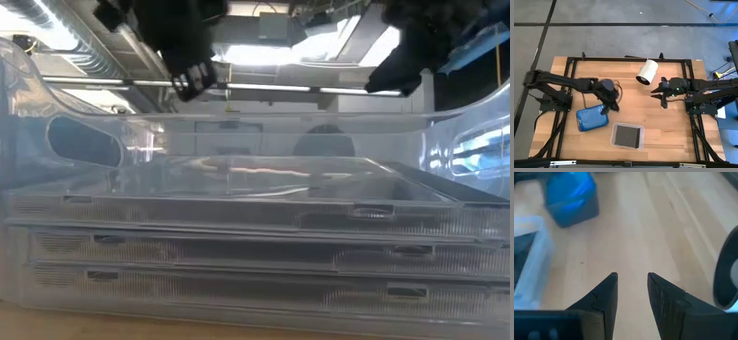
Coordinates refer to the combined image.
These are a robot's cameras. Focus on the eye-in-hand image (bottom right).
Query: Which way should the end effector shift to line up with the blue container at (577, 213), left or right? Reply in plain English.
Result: For alignment with the blue container at (577, 213), the direction of travel is left.
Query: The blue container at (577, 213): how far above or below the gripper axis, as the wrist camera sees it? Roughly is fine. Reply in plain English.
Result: The up/down move of the end effector in its own frame that lines it up with the blue container at (577, 213) is 23 mm up.
